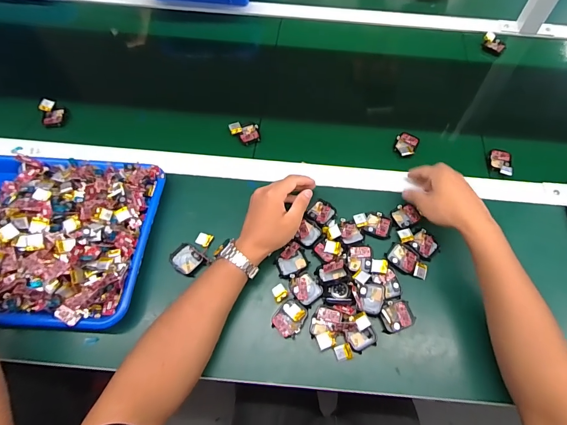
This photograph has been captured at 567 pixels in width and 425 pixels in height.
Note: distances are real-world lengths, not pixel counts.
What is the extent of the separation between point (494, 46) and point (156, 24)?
978 millimetres

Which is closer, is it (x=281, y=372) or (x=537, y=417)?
(x=537, y=417)

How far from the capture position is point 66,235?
0.495 metres

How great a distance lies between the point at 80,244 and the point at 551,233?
712mm

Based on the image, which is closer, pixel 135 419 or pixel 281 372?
pixel 135 419

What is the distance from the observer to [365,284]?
0.463 metres

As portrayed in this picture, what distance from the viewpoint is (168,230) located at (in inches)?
20.95

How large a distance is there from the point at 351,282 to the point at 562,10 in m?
2.566

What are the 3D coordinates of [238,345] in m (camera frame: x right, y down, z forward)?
(-0.057, 0.177, 0.455)

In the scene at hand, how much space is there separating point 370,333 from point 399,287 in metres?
0.076

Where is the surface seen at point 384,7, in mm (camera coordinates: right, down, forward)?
(250, -500, 802)

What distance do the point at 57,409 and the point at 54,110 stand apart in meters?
0.520

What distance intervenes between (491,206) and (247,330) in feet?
1.639

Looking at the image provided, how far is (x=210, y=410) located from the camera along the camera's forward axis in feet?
3.355

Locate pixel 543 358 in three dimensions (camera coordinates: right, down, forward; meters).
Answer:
(0.280, 0.158, 0.336)

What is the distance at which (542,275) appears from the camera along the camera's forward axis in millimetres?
519

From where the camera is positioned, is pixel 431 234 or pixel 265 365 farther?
pixel 431 234

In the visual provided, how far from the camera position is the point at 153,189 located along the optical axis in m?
0.544

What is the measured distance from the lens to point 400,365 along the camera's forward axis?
1.388 ft

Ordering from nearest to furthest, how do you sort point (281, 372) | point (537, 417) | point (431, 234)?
point (537, 417) < point (281, 372) < point (431, 234)

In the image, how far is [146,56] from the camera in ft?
4.004

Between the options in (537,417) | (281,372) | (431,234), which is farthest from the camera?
(431,234)

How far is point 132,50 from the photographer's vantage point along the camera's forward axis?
120.1 centimetres
